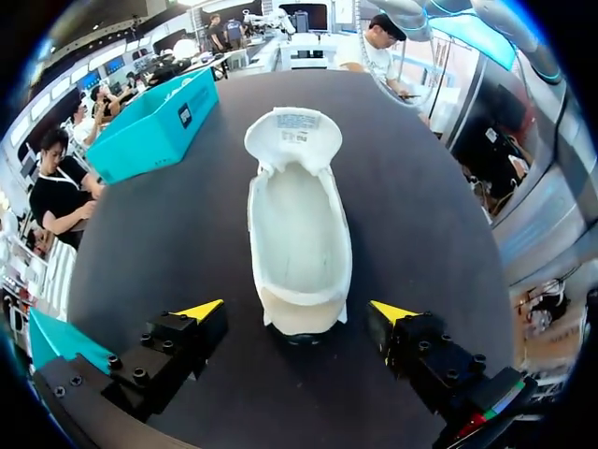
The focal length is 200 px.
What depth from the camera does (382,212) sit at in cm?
28.1

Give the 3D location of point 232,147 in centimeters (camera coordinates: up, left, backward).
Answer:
(17.4, 13.8, -38.0)

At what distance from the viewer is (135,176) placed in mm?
369

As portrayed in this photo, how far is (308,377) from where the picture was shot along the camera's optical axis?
6.99 inches

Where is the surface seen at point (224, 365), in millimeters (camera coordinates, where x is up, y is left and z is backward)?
(-163, 87, -185)

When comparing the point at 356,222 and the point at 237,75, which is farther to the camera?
the point at 237,75

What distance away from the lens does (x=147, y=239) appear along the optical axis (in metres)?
0.28

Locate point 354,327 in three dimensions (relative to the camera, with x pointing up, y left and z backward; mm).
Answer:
(-116, -67, -205)

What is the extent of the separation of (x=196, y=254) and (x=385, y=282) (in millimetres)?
262

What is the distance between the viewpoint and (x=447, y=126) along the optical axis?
128.0 centimetres

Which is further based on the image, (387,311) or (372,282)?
(372,282)

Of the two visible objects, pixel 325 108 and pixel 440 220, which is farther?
pixel 325 108

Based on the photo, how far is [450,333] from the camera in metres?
0.18

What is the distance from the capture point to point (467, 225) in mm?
261

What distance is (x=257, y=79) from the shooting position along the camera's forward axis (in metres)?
0.63

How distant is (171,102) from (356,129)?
42.1 centimetres

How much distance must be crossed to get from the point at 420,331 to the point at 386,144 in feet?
1.33

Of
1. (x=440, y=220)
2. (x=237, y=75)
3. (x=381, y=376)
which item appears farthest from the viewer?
(x=237, y=75)

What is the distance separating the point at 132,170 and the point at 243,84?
537 mm

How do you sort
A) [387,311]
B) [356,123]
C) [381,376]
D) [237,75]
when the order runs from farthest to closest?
[237,75] → [356,123] → [381,376] → [387,311]

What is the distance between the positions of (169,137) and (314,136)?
0.35m

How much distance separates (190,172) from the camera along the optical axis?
35.0 centimetres

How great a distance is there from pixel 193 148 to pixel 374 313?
477 millimetres
